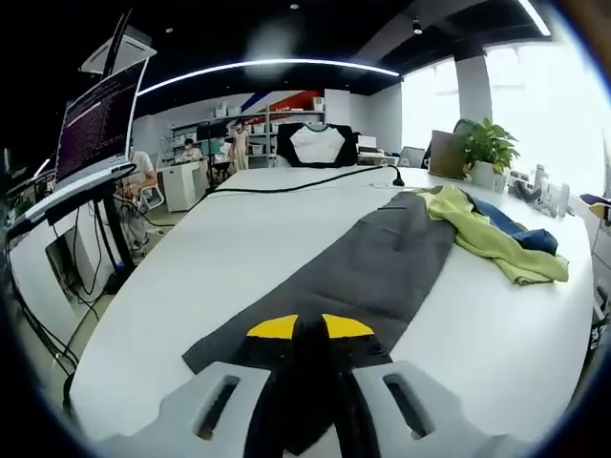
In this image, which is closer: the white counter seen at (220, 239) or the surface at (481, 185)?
The white counter seen at (220, 239) is the nearer one.
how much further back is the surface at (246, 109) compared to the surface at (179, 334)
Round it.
The surface at (246, 109) is 440 cm farther back.
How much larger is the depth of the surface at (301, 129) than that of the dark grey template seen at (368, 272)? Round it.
Just about 93 cm.
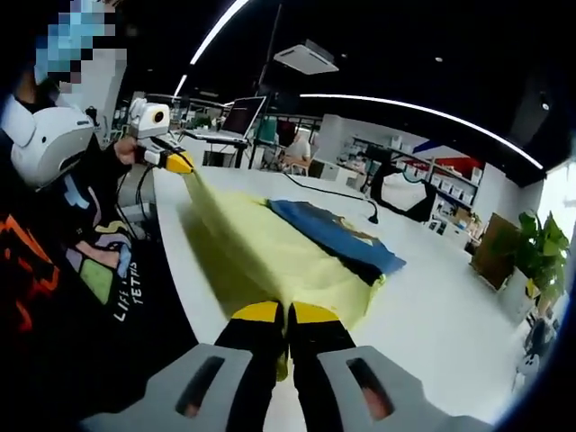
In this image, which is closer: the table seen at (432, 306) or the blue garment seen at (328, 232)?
The table is the nearer one.
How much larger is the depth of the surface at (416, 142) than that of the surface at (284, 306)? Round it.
Just about 413 cm.
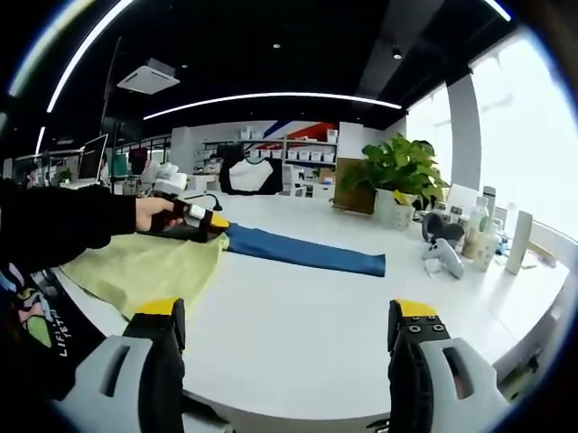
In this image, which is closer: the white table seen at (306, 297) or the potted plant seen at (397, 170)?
The white table is the nearer one.
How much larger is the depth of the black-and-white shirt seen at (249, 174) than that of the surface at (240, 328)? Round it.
Just about 116 cm.
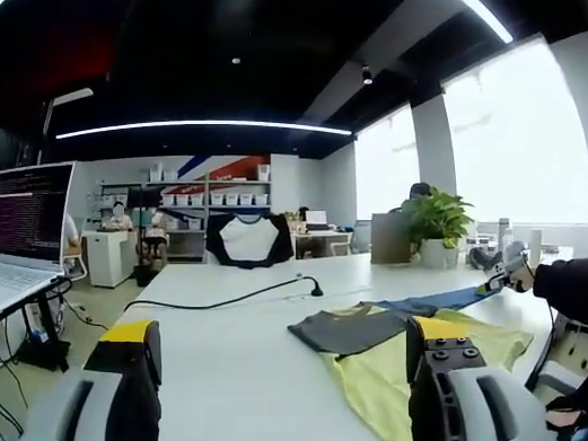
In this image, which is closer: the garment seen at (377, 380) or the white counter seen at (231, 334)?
The garment is the nearer one.
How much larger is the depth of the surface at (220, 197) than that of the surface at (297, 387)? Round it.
Just about 479 cm.
